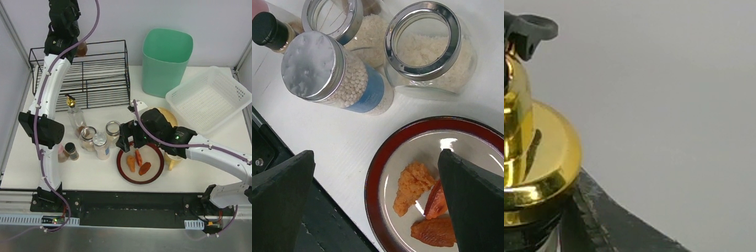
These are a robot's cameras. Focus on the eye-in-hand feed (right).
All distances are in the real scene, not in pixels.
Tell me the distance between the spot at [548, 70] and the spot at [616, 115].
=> 5.7cm
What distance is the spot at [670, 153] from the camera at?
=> 39.4cm
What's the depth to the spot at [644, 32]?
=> 33.2cm
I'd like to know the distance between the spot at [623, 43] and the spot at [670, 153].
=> 9.5cm
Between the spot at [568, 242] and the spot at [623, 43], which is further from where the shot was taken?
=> The spot at [623, 43]
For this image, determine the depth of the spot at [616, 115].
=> 37.5cm
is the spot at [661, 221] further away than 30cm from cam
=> Yes
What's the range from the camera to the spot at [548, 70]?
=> 35.5cm
